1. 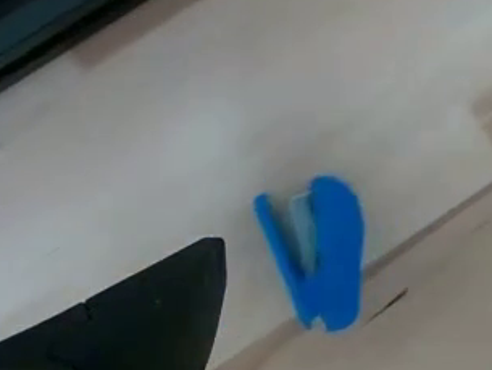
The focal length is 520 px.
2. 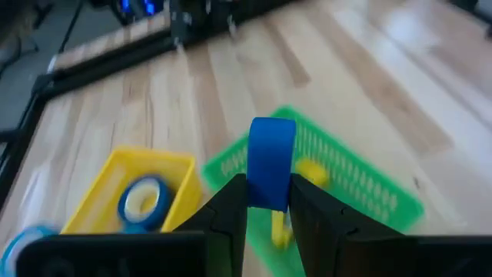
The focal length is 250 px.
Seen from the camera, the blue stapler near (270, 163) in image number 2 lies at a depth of 0.098 metres.
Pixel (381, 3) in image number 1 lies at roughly 0.141 metres from the camera.
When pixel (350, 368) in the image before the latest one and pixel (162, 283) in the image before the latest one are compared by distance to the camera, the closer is pixel (162, 283) in the image before the latest one.
